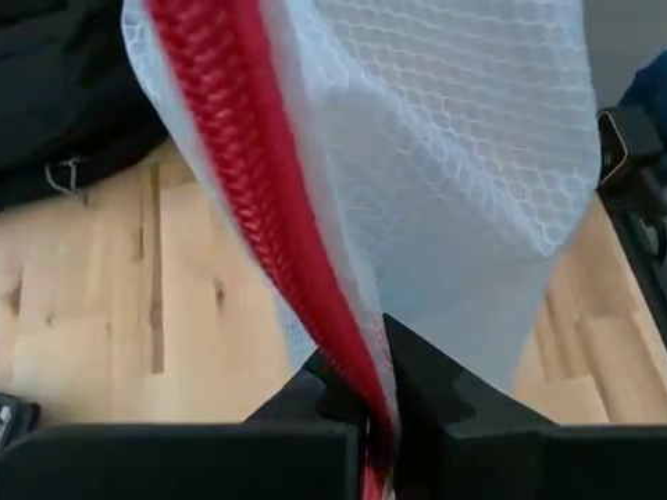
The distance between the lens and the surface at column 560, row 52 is 12.9 centimetres.
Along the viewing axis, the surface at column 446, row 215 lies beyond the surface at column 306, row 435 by 8.7 centimetres.
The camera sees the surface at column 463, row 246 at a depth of 12.6 centimetres.
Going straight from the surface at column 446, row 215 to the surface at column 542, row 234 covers 3.3 centimetres.
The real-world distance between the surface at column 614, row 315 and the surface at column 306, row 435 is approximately 35.6 centimetres.
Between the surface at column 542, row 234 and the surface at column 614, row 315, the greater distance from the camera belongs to the surface at column 614, row 315.
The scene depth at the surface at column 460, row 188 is 11.9 centimetres.
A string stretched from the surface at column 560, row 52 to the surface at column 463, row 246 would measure 6.3 centimetres.
